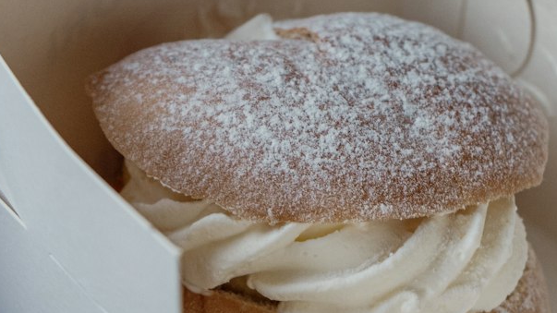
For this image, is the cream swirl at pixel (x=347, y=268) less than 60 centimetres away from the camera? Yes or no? Yes
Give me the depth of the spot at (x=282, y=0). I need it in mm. The depth is 414 millimetres.
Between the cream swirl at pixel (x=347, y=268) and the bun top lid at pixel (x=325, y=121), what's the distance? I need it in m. The distance is about 0.030 metres.
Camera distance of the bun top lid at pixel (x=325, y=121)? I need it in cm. Its depth is about 33.8 centimetres.
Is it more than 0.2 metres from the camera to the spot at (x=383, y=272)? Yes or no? Yes
